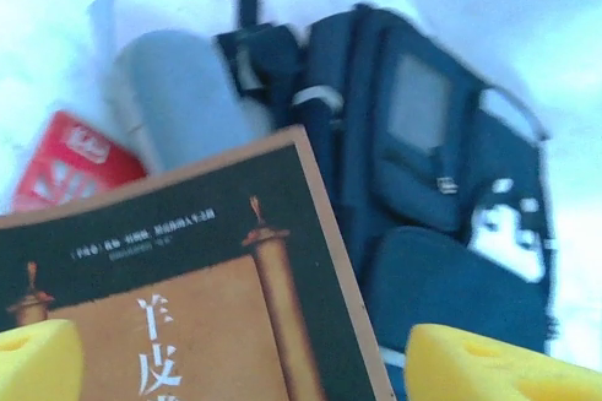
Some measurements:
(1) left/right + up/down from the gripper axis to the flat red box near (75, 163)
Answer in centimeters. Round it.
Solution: 10 centimeters left, 5 centimeters down
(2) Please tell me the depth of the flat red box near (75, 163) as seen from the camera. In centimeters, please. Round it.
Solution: approx. 28 centimeters
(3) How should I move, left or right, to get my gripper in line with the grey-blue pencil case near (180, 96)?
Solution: left
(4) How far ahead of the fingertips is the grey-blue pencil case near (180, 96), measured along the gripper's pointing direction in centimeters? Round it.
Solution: approx. 21 centimeters
